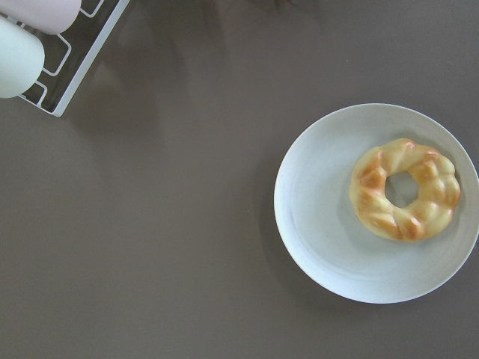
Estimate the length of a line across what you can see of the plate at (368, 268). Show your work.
Real span ~ 20.2 cm
Edges: (376, 104), (376, 302)
Span in the image = 302 - 104 = 198 px
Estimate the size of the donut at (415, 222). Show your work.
Real span ~ 10.5 cm
Edges: (352, 172), (454, 209)
Span in the image = sqrt((454 - 352)**2 + (209 - 172)**2) = 109 px
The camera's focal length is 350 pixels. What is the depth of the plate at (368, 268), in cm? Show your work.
Distance = focal length * real span / span in the image = 350 * 20.2 / 198 = 35.7 cm
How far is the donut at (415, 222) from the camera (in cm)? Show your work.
Distance = focal length * real span / span in the image = 350 * 10.5 / 109 = 33.7 cm
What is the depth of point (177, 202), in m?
0.40
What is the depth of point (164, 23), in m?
0.42
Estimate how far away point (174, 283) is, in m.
0.39
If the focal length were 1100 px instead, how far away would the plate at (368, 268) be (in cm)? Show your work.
Distance = focal length * real span / span in the image = 1100 * 20.2 / 198 = 112.2 cm
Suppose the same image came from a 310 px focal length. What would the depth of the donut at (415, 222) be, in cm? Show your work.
Distance = focal length * real span / span in the image = 310 * 10.5 / 109 = 29.9 cm
